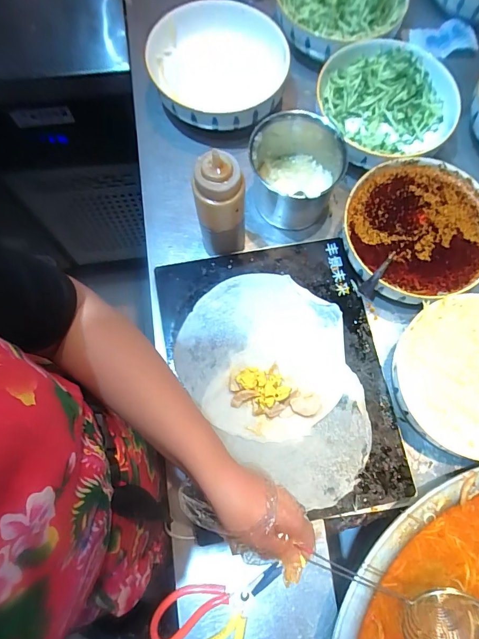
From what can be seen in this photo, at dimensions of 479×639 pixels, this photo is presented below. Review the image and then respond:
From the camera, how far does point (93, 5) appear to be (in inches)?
30.18

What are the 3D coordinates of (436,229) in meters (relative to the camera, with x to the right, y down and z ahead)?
(0.301, -0.130, 0.576)

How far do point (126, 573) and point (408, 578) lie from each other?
1.107 ft

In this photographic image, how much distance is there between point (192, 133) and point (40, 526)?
25.34 inches

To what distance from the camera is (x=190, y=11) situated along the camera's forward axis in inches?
28.87

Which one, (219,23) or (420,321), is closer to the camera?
(420,321)

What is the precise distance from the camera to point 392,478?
46.7 centimetres

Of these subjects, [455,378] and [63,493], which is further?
[455,378]

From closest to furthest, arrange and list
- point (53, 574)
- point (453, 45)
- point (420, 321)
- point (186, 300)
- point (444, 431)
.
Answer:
point (53, 574) < point (444, 431) < point (420, 321) < point (186, 300) < point (453, 45)

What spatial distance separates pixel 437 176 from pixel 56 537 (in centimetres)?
67.9

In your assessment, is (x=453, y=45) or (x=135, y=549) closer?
(x=135, y=549)

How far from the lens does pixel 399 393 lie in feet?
1.588

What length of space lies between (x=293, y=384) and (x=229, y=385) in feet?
0.292

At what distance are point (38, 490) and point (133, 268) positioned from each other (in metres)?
1.359

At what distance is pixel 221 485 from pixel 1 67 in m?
0.861

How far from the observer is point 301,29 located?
0.750m

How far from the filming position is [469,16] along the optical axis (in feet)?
2.594

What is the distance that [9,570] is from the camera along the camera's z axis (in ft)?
0.602

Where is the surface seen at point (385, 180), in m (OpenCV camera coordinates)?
(0.235, -0.212, 0.618)

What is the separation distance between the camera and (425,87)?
69.5cm

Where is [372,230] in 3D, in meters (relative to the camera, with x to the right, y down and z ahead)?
(0.203, -0.127, 0.577)

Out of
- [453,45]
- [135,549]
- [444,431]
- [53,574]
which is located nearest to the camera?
[53,574]

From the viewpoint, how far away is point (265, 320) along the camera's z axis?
0.548 m
